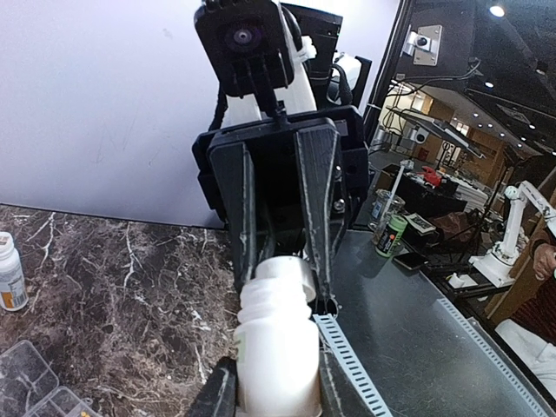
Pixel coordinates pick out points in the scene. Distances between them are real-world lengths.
Q1. How far would I have to move to get from point (148, 63) to point (128, 214) in a straight line?
A1. 34.2 centimeters

Q2. Kindly provide the distance between point (267, 301) and point (117, 73).
A2. 59.7 centimeters

Q3. What's the distance to point (267, 301) from the camera position?
A3. 9.1 centimeters

Q4. At what distance from the camera does point (128, 214) appear?
A4. 64.7 centimeters

Q5. Can you tell how far point (234, 319) is from the camera?
A5. 43.8 centimeters

Q6. From this vantage point, how far off is point (117, 73)?
A6. 50.3 centimeters

